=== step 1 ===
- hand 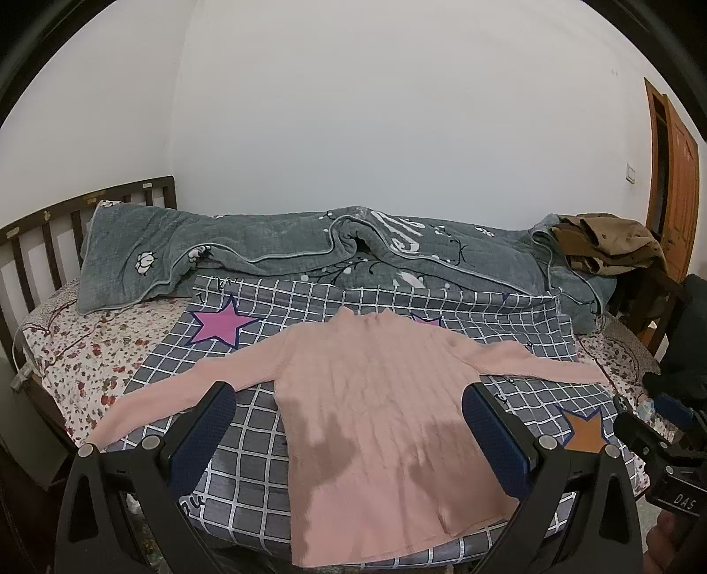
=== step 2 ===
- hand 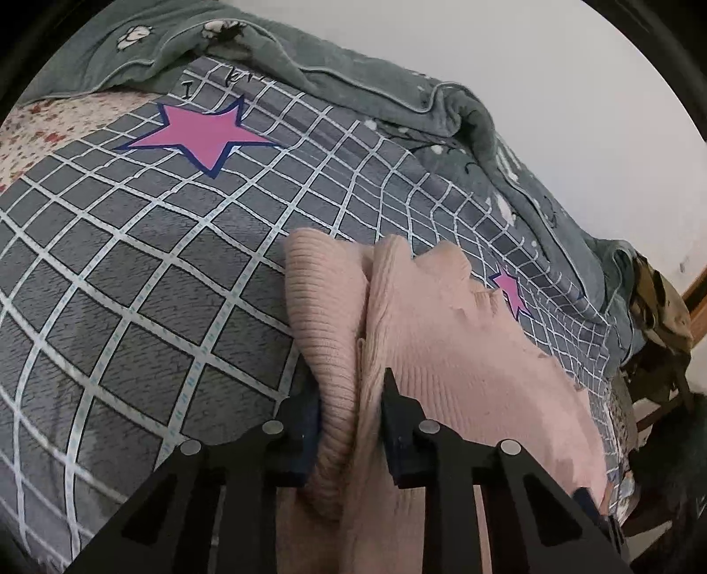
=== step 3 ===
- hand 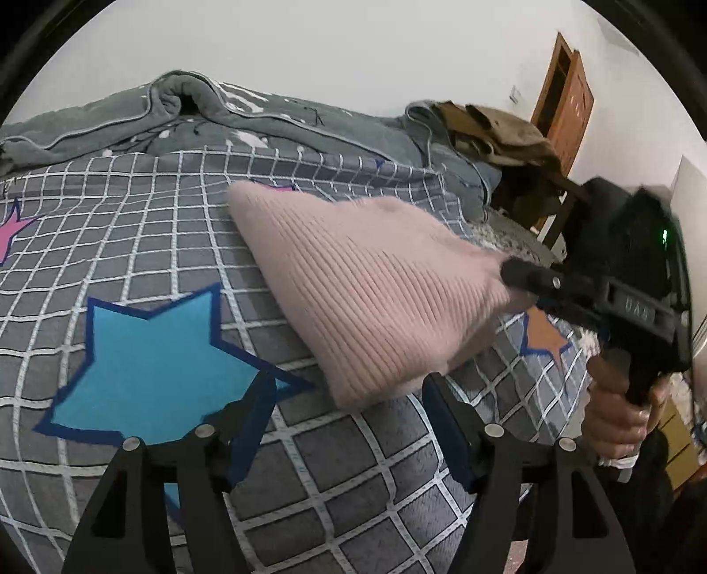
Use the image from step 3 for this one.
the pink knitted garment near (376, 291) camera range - 0.154m
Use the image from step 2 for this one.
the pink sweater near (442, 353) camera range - 0.164m
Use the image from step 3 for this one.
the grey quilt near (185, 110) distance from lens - 0.339m
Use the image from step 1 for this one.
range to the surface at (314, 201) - 1.004m
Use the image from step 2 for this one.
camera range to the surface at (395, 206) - 0.334m
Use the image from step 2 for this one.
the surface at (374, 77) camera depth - 0.324m
